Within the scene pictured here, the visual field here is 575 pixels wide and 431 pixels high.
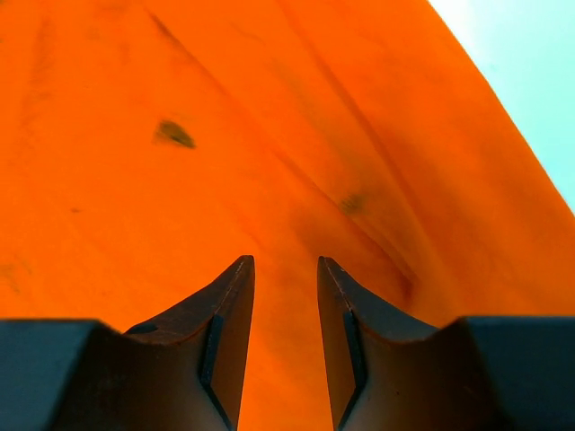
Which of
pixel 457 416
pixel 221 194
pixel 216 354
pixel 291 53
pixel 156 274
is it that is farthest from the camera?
pixel 156 274

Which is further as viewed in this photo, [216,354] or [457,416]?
[216,354]

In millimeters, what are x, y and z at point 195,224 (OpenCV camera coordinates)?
(-50, 6, 199)

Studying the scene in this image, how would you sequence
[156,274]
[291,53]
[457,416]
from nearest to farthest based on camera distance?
1. [457,416]
2. [291,53]
3. [156,274]

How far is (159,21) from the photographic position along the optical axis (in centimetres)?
16.8

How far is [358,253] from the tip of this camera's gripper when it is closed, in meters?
0.059

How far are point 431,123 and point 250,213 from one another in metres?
0.101

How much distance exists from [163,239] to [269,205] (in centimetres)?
6.7

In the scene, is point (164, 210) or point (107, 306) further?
point (107, 306)

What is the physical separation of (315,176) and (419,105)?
0.192ft

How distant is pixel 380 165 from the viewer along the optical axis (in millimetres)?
173

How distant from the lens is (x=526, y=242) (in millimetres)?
177

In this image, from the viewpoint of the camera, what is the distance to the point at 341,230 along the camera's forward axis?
0.621 ft

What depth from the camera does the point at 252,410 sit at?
239 millimetres

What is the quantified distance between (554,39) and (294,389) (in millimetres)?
233

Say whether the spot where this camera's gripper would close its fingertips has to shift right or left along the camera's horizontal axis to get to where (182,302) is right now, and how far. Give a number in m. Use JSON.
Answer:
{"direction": "left", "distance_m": 0.027}

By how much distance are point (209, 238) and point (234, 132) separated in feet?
0.201

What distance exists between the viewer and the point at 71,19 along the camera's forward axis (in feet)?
0.571

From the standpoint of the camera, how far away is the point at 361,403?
0.201 feet

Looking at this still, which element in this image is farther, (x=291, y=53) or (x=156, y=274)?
(x=156, y=274)

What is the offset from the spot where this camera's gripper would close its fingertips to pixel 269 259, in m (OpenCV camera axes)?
(-0.008, 0.005, 0.051)

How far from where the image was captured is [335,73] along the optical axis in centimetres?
16.2

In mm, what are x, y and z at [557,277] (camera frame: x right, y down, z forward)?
(141, 33, 181)

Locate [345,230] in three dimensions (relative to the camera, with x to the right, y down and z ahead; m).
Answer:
(0.033, 0.009, 0.189)

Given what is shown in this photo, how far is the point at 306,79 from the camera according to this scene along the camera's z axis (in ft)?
0.540

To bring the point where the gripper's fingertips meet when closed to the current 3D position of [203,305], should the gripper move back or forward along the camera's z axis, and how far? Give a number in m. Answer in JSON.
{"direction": "back", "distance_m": 0.059}

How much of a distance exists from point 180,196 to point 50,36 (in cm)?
10.3
